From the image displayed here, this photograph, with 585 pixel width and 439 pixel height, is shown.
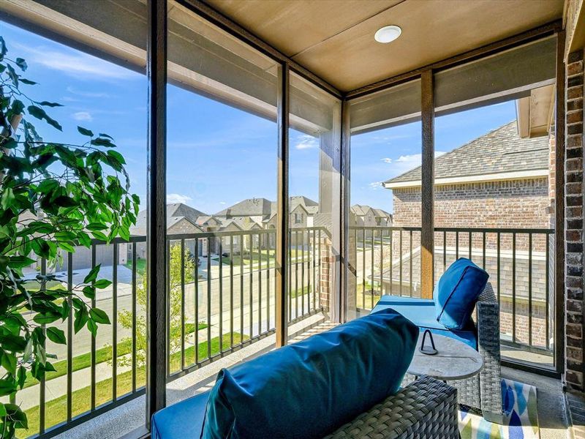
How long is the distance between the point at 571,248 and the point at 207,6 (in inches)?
116

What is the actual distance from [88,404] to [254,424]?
181 centimetres

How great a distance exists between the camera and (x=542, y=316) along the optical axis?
2.64m

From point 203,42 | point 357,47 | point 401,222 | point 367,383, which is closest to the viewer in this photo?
point 367,383

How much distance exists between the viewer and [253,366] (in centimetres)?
68

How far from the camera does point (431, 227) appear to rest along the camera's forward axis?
9.34 feet

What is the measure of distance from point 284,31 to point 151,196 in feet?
5.40

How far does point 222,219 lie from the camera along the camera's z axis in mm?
2311

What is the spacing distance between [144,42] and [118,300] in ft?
5.09

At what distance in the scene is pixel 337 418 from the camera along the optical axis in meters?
0.71

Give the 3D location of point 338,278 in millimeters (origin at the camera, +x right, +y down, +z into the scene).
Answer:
(525, 665, 3432)

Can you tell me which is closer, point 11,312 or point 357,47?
point 11,312

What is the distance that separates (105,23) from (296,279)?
2.54 m

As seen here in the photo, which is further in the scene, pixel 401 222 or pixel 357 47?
pixel 401 222

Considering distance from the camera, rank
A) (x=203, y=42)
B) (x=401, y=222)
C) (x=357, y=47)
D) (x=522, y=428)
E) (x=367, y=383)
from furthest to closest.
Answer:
(x=401, y=222)
(x=357, y=47)
(x=203, y=42)
(x=522, y=428)
(x=367, y=383)

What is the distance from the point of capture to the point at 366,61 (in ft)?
9.18

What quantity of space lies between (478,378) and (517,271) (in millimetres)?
1384

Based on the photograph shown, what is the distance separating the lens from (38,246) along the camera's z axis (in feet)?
3.03

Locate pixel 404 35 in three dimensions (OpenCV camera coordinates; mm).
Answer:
(900, -1474, 2434)

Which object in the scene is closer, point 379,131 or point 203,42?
point 203,42

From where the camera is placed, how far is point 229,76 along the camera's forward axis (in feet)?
7.59

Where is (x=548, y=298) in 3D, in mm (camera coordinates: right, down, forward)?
(2203, 676, 2609)

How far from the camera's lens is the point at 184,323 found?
216 cm
